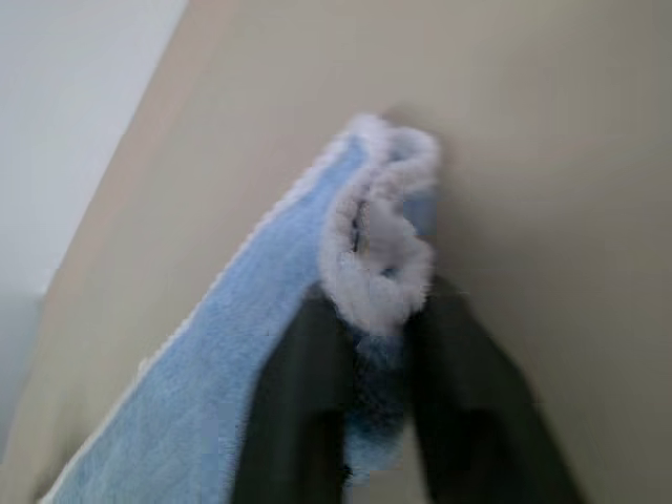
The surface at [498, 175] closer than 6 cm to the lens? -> no
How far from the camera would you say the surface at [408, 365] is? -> 7.1 cm
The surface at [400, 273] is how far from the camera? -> 8.2 cm
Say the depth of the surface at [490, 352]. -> 6.4 cm
